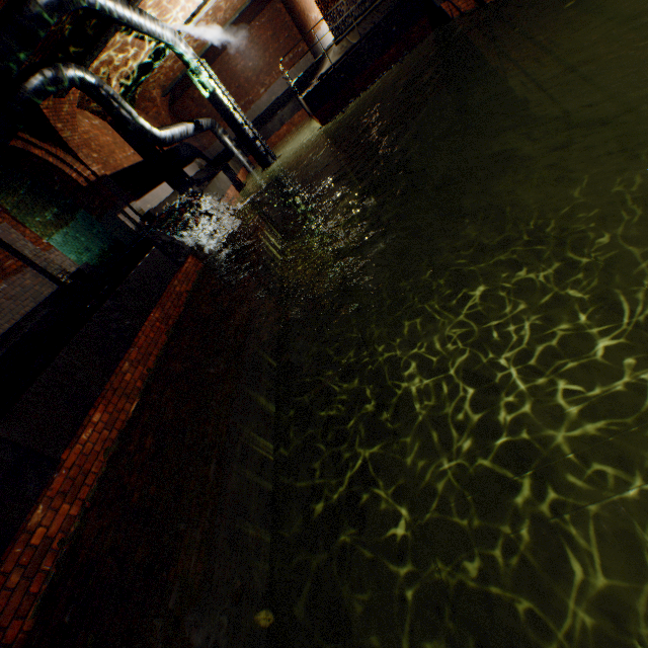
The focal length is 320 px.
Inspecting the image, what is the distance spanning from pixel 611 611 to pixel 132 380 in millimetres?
6749

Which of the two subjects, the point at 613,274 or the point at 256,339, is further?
the point at 256,339

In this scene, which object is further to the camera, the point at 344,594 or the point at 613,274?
the point at 613,274

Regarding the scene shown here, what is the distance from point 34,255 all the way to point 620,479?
36.6 ft

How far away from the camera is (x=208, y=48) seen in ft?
54.3

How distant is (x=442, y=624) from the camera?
13.6 ft

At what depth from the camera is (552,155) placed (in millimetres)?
8500

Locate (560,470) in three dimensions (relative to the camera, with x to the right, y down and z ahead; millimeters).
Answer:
(3312, 2050, 4539)

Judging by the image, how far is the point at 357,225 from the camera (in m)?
13.8

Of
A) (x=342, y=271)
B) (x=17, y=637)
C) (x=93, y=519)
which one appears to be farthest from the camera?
(x=342, y=271)

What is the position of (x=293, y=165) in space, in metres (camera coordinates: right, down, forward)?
(-2.14, -10.96, 22.41)

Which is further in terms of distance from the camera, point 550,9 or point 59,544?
point 550,9

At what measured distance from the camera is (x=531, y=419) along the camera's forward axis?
527 cm

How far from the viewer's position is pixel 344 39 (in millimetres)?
12789

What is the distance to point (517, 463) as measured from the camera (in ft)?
16.1

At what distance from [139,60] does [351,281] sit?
11.8 metres

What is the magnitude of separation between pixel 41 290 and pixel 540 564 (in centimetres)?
1013

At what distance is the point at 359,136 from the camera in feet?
42.6

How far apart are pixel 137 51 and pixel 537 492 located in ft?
57.2

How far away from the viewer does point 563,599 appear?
3869mm

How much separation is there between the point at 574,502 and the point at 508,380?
7.17 feet

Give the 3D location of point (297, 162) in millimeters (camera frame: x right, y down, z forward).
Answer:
(-1849, -11129, 22328)

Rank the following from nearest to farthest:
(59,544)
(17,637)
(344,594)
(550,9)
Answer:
(17,637), (59,544), (344,594), (550,9)
